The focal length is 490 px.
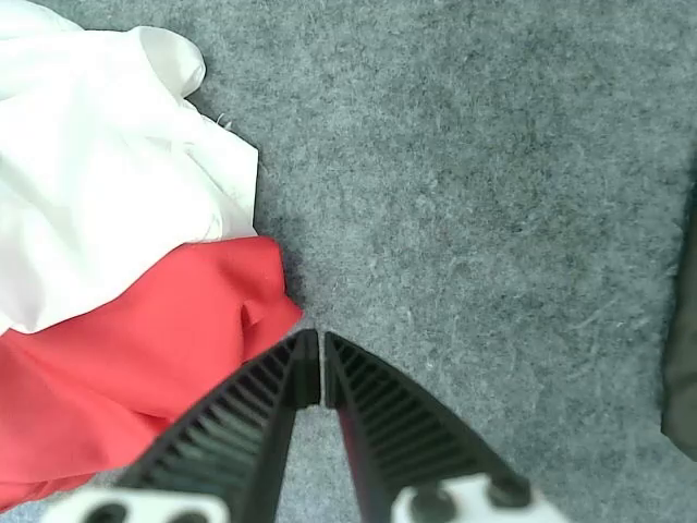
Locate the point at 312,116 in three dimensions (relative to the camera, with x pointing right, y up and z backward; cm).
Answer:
(-1.7, 7.4, -24.8)

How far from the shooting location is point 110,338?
22.3 cm

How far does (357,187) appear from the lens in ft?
0.824

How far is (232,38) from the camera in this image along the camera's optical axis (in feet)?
0.801

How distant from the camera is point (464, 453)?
0.088m

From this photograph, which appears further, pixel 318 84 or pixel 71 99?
pixel 318 84

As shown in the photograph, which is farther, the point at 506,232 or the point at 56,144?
the point at 506,232

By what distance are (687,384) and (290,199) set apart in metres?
0.223

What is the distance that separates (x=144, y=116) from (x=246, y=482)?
201 millimetres

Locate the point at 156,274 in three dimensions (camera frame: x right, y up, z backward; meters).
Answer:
(-0.084, -0.005, -0.217)

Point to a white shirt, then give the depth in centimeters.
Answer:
[99, 163], 21.8 centimeters

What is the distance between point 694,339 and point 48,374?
1.037 feet

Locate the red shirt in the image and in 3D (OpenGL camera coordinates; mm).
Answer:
[132, 372], at (-97, -50, -223)

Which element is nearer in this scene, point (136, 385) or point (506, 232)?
point (136, 385)

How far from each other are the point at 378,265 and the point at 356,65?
10.0cm

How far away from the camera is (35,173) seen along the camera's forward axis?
206mm

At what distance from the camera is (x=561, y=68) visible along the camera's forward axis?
241 millimetres

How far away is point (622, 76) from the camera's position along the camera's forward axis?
241 millimetres

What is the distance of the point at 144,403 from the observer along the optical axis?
0.229m
